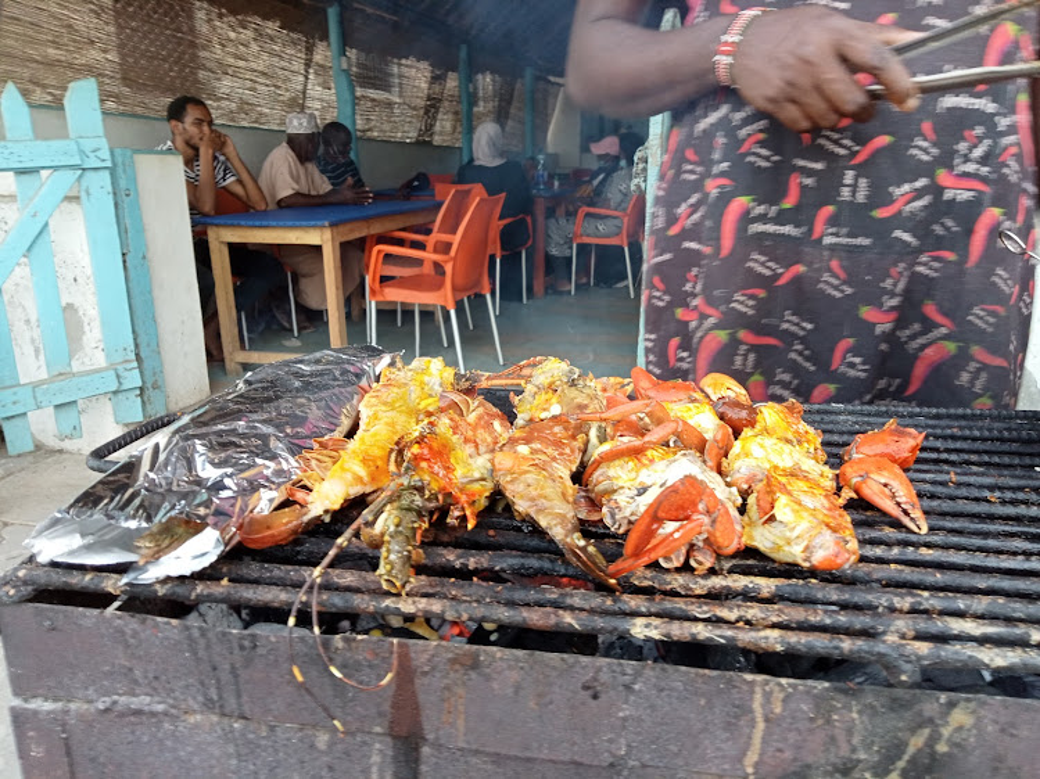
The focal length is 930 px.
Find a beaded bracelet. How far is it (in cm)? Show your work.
Location: (732, 43)
Edges: (716, 79), (750, 9)
Apparent size = √((750 − 716)² + (79 − 9)²) = 78 px
Physical size ≈ 7.6 cm
Depth = focal length × physical size ÷ apparent size = 930 × 7.6 ÷ 78 = 90.6 cm
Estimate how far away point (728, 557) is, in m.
0.786
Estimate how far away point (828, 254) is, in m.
1.020
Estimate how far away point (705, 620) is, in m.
0.702
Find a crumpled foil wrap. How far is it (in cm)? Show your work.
Location: (211, 466)
Edges: (45, 563), (386, 352)
Apparent size = √((386 − 45)² + (563 − 352)²) = 401 px
Physical size ≈ 37.3 cm
Depth = focal length × physical size ÷ apparent size = 930 × 37.3 ÷ 401 = 86.5 cm
